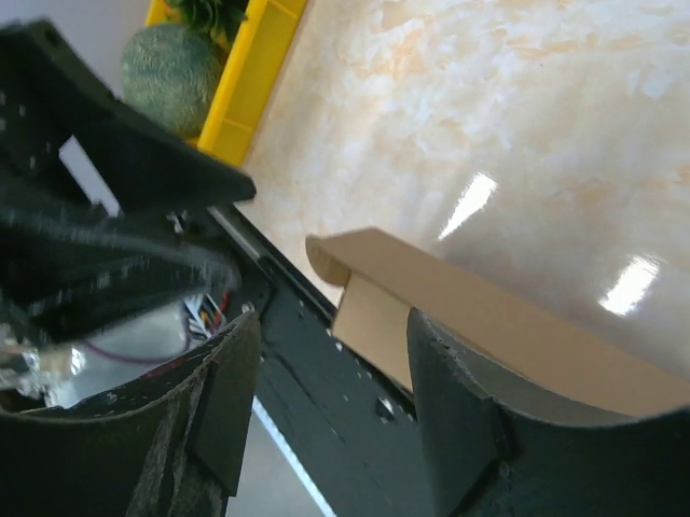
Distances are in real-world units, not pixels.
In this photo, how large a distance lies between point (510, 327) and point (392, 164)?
0.626 ft

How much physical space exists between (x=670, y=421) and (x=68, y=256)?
182 millimetres

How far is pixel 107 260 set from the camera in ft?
0.53

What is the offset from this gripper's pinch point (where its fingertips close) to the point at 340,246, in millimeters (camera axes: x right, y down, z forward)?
(1, -29, 80)

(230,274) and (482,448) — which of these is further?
(230,274)

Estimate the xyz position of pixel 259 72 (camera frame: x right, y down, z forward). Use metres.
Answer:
(-0.089, -0.198, 0.439)

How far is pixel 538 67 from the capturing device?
0.28 m

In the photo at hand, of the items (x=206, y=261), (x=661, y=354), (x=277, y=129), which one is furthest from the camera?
(x=277, y=129)

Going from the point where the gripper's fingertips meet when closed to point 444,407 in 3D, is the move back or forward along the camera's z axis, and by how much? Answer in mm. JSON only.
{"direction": "back", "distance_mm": 51}

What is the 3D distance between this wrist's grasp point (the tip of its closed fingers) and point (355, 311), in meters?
0.10

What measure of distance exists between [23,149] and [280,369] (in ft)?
0.94

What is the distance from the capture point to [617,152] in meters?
0.25

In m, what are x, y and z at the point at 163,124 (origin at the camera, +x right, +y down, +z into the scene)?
(-0.193, -0.146, 0.445)

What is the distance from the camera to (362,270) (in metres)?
0.21

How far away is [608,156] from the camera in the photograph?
250 millimetres

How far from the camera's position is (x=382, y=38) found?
370mm

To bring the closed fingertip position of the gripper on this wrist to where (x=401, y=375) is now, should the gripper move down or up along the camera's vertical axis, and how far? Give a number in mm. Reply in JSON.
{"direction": "down", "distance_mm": 41}

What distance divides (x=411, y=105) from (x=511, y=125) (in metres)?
0.09

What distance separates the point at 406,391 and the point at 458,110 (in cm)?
21.8

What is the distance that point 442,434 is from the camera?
10.1cm

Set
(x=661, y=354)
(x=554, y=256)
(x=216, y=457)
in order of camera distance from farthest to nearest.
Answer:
(x=554, y=256) → (x=661, y=354) → (x=216, y=457)

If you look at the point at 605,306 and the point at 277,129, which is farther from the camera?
the point at 277,129

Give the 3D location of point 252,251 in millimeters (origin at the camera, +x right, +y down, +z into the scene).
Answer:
(-100, -11, 459)

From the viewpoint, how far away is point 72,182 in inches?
8.51

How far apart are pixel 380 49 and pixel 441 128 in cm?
10.6

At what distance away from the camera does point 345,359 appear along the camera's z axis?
1.194ft

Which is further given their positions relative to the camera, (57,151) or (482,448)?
(57,151)
